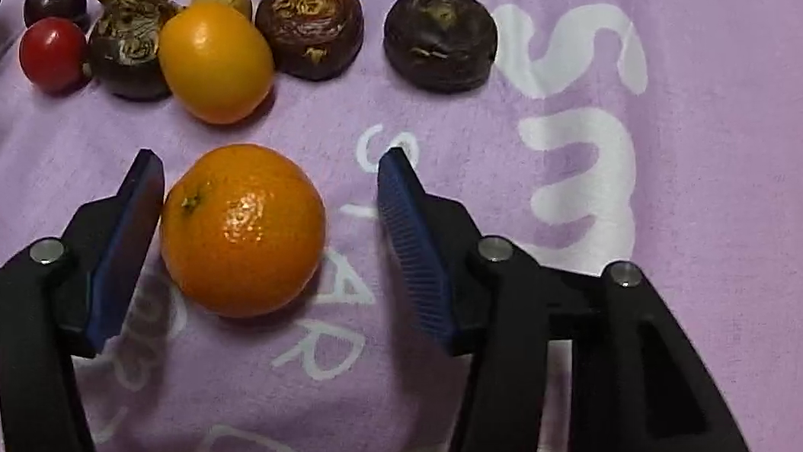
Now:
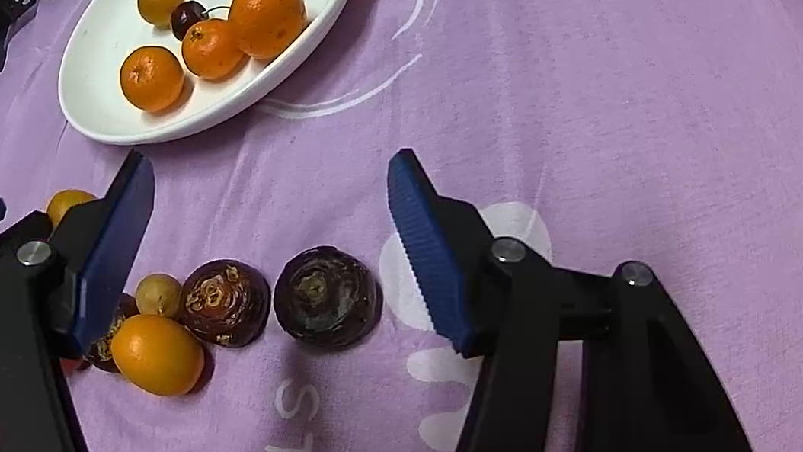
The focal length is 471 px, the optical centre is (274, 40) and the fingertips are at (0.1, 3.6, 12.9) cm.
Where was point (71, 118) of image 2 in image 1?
out of view
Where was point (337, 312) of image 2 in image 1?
[470, 37]
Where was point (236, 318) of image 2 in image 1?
[340, 31]
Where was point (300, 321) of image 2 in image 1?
[423, 39]
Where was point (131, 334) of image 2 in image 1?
[196, 22]
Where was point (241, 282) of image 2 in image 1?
[347, 0]
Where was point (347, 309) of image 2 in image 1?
[478, 39]
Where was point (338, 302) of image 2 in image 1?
[470, 29]
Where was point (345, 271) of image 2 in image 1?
[473, 8]
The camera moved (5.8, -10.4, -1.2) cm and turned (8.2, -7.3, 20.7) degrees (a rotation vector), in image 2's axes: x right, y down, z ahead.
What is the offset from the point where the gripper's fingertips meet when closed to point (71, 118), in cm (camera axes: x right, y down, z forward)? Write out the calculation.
Same point in image 1: out of view, so can't triangulate
Depth by eye: about 29.2 cm
Right of the camera: about -13.6 cm
Down from the camera: about 5.2 cm
Offset = (right, down, depth) - fingertips = (-13.6, 5.2, 29.2) - (0.1, 3.6, 12.9) = (-13.7, 1.6, 16.3) cm
Between the fingers? no
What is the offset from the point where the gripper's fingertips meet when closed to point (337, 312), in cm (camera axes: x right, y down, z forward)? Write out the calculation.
Same point in image 1: (470, 37)
Lens distortion: too large to triangulate
Depth by eye: about 14.7 cm
Right of the camera: about 2.3 cm
Down from the camera: about 9.7 cm
Offset = (right, down, depth) - fingertips = (2.3, 9.7, 14.7) - (0.1, 3.6, 12.9) = (2.2, 6.1, 1.8) cm
Between the fingers? no
